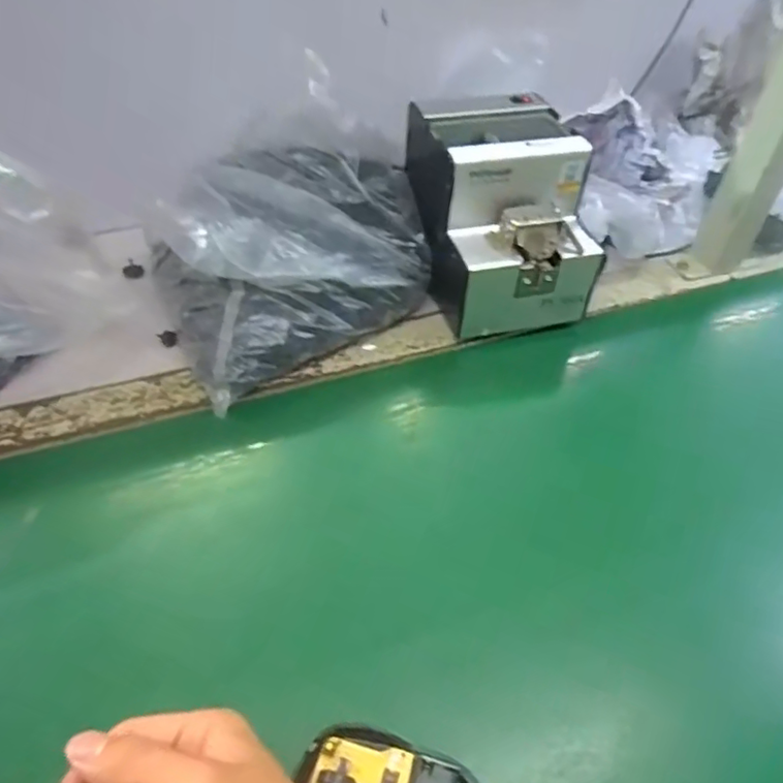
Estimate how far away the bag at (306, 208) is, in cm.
54.0
